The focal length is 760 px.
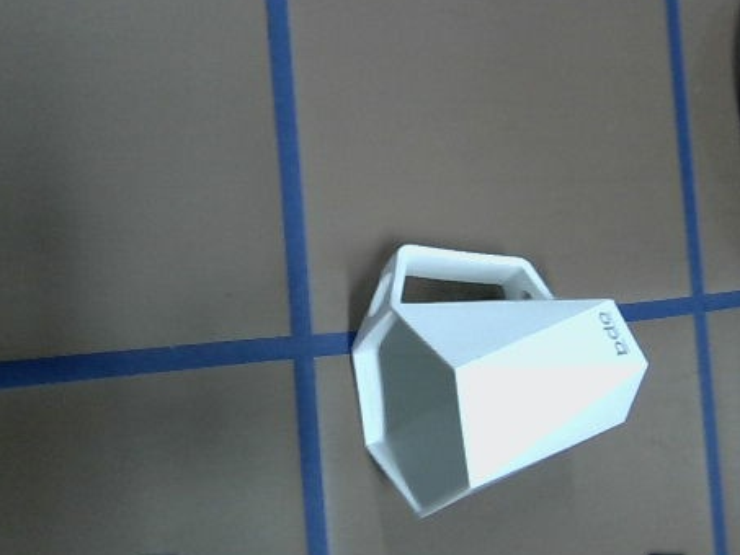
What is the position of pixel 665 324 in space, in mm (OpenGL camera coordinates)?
(164, -26, -422)

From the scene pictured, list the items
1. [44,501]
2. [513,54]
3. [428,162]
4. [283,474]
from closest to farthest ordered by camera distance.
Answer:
[44,501] → [283,474] → [428,162] → [513,54]

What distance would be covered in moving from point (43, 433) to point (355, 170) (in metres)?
0.169

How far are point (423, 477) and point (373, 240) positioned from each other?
0.353 feet

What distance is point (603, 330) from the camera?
32.4 cm

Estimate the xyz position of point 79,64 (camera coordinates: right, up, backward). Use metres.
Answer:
(-0.113, 0.083, -0.293)

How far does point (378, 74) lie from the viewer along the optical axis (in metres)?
0.351

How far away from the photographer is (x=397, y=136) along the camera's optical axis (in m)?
0.353

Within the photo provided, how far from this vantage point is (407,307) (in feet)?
0.985

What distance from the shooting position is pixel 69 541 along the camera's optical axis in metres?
0.279

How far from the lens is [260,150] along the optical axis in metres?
0.323

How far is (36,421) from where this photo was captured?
0.277 meters

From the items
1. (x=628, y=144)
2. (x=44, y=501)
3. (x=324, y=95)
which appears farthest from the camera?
(x=628, y=144)

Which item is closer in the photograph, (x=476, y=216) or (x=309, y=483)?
(x=309, y=483)

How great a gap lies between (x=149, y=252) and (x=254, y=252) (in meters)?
0.043

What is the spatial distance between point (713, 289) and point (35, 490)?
368 millimetres

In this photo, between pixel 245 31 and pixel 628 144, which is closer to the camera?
pixel 245 31

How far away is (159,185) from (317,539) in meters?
0.163

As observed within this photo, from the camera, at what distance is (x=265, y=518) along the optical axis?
0.313 metres

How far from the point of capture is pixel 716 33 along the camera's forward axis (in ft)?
1.487

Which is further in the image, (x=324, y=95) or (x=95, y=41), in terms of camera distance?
(x=324, y=95)

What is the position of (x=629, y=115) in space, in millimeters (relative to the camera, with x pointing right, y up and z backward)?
(143, 89, -419)

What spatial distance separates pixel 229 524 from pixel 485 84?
0.785 feet
